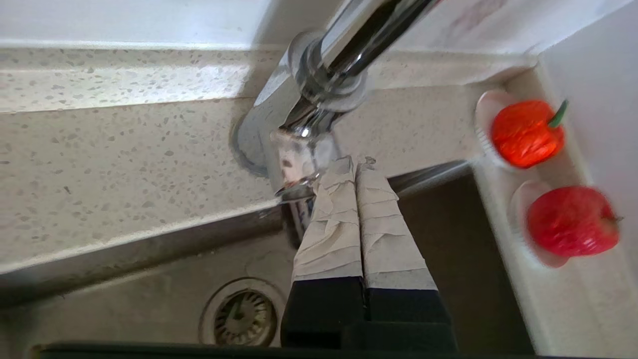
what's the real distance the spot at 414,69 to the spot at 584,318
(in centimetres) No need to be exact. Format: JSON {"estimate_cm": 35}
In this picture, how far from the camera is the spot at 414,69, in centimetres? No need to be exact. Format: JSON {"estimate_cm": 30}
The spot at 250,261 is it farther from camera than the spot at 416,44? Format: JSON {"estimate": true}
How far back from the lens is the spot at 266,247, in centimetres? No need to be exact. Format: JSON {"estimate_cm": 43}
